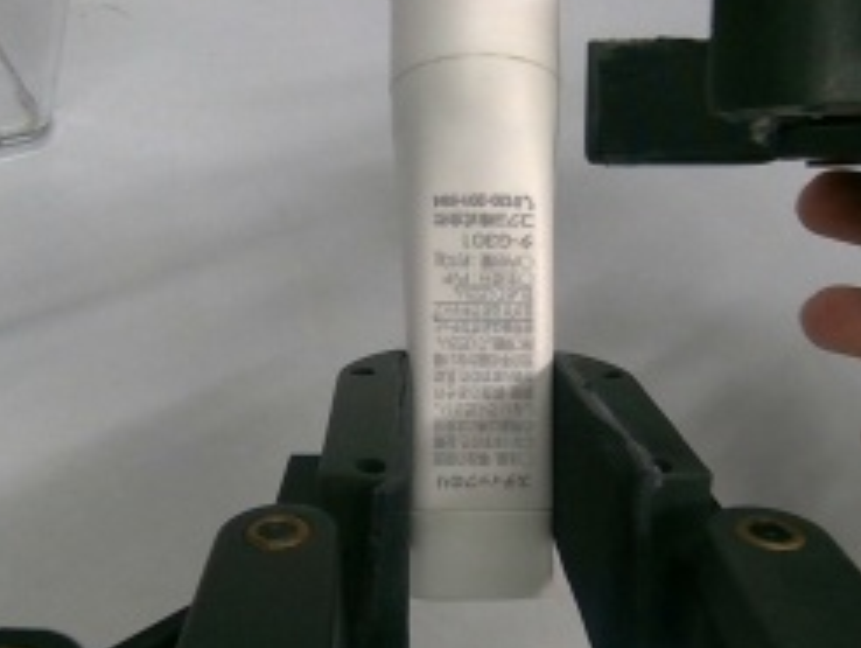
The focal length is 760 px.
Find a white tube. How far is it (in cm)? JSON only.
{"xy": [474, 40], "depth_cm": 9.8}
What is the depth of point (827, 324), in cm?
16.5
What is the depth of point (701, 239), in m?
0.27
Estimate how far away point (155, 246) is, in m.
0.16
